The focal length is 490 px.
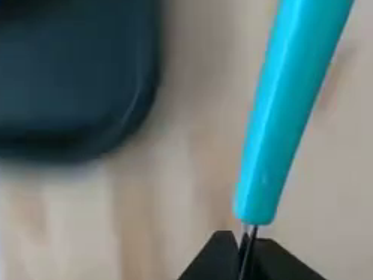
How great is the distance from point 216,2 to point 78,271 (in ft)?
0.576

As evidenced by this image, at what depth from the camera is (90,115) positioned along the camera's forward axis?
0.265 meters

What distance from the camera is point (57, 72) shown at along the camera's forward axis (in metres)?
0.266

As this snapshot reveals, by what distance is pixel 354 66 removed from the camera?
224 millimetres

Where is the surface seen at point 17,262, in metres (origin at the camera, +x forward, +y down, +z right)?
(0.304, 0.078, -0.107)

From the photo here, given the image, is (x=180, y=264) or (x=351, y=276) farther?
(x=180, y=264)

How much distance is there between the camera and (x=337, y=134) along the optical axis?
0.761 ft

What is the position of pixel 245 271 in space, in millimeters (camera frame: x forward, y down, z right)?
(89, 25, 11)

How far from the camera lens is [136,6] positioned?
0.243m

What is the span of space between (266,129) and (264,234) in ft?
0.582

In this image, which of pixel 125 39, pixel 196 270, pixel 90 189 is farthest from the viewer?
pixel 90 189

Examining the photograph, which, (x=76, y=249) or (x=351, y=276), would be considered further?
(x=76, y=249)

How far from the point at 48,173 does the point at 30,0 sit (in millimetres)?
95

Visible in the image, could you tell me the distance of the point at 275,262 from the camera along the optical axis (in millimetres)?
87

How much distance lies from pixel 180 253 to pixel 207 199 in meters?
0.037

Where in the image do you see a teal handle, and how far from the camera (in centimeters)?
[309,53], 7.7 centimeters

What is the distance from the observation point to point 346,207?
23.8 centimetres

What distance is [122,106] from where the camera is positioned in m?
0.258
